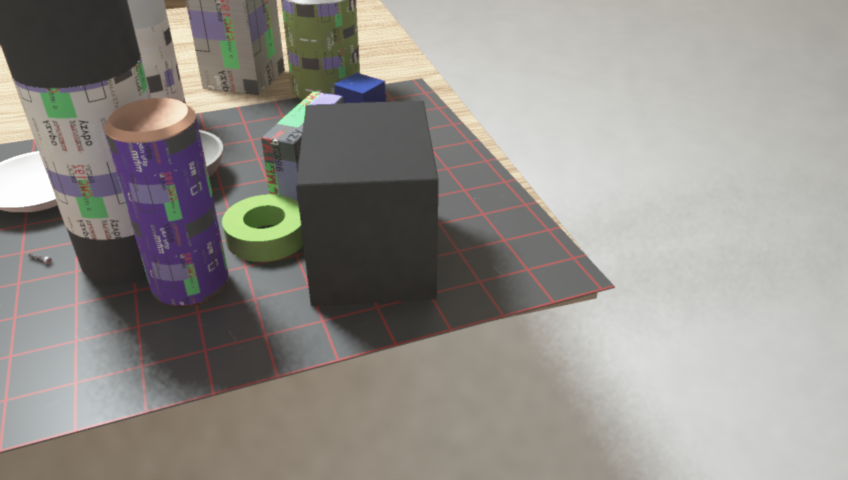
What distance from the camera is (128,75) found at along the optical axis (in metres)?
0.44

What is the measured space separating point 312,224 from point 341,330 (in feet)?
0.24

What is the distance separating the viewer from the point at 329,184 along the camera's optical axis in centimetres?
43.5

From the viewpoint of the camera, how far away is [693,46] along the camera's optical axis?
2.63 m

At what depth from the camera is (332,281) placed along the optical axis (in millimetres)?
479

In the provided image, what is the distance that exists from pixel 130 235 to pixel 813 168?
191.2 centimetres

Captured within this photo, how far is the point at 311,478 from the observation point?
1144 mm

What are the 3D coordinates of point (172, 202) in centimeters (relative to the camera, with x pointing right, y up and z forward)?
(-15.4, 2.3, 43.8)

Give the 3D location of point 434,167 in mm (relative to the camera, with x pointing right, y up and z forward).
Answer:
(7, 46, 450)

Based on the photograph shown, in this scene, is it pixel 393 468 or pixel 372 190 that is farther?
pixel 393 468

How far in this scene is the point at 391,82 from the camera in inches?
31.18

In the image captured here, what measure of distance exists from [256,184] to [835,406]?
1138 millimetres

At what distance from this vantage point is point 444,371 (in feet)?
4.36

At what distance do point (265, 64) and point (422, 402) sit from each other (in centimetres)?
71.3

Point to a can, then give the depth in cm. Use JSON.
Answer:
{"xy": [169, 199], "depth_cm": 43.6}

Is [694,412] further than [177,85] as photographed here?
Yes

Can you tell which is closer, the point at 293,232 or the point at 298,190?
the point at 298,190

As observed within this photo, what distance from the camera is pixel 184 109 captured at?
1.425ft
